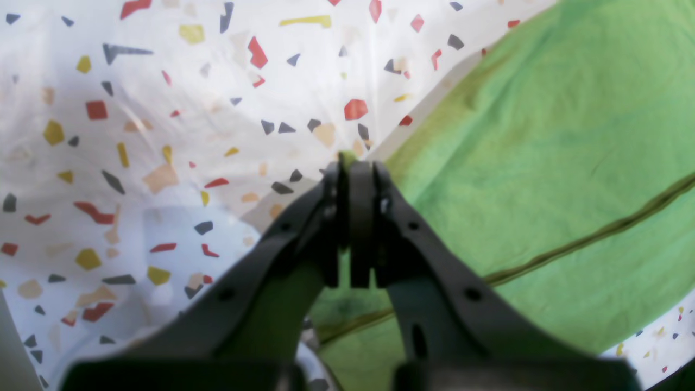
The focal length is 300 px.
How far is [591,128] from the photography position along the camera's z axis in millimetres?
205

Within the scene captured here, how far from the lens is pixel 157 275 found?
17.9 cm

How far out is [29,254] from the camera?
0.16 metres

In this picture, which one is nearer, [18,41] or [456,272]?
[456,272]

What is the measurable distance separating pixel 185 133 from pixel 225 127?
2.2 centimetres

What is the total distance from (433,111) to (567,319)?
0.660 ft

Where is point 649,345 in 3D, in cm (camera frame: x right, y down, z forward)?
(26.1, 13.0, 25.4)

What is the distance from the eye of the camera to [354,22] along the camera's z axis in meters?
0.17

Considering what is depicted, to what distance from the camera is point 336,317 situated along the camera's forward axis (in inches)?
7.92

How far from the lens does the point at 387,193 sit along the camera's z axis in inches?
3.95

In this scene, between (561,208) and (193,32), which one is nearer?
(193,32)

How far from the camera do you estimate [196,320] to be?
0.183ft

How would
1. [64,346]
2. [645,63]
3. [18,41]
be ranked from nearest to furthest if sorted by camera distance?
[18,41] → [64,346] → [645,63]

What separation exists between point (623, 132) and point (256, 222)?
10.39 inches

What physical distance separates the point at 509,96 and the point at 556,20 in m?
0.06

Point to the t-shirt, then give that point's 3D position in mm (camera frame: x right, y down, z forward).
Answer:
(543, 162), at (134, -25, 206)

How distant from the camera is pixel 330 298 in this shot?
19.9 centimetres

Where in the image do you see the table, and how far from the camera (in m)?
(163,109), 0.163 m

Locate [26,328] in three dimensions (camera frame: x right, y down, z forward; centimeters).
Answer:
(-18.7, 7.4, 16.4)
